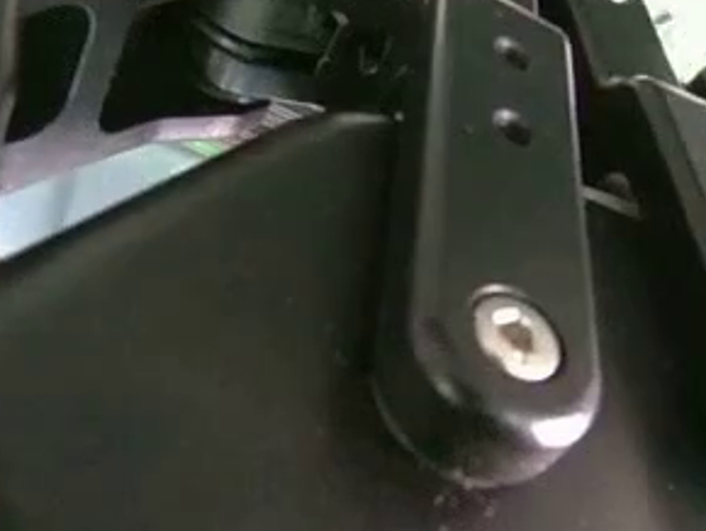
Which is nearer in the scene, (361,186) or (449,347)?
(449,347)

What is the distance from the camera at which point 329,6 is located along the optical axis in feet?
0.403

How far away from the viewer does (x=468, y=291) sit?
0.075 m

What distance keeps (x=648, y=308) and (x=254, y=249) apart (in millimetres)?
41

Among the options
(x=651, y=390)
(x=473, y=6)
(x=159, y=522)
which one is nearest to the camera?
(x=159, y=522)

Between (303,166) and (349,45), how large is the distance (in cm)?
4.1

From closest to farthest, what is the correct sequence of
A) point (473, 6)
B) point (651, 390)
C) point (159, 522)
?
1. point (159, 522)
2. point (651, 390)
3. point (473, 6)

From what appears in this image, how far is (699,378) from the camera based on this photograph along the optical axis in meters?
0.088

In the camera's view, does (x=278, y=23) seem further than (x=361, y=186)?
Yes

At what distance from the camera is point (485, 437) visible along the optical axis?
0.221 feet

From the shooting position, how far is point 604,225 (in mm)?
104

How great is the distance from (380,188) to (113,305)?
0.030m

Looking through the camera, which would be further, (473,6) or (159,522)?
(473,6)

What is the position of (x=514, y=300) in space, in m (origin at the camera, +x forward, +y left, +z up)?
(0.077, -0.013, -0.003)

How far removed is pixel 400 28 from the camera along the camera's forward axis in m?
0.121

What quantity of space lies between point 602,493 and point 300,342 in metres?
0.027

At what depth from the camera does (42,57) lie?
0.109 metres

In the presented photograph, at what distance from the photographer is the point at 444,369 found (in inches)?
2.67

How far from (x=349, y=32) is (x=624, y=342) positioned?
5.7 cm

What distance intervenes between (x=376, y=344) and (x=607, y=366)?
0.024 meters

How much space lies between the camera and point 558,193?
0.295 ft

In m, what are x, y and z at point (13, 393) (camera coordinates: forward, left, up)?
(0.063, 0.022, -0.008)

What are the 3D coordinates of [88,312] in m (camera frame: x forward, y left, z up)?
(0.070, 0.018, -0.003)
